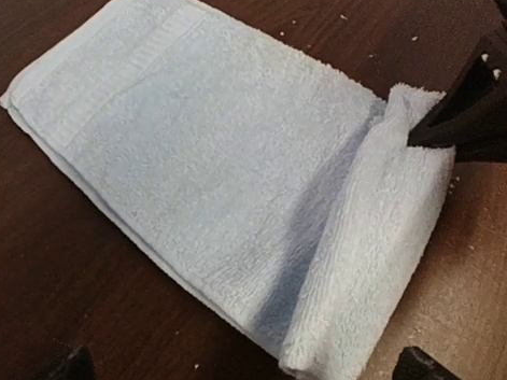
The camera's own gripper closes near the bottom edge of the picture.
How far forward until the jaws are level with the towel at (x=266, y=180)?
around 0.122 m
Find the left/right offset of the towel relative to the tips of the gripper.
right by 0.012 m
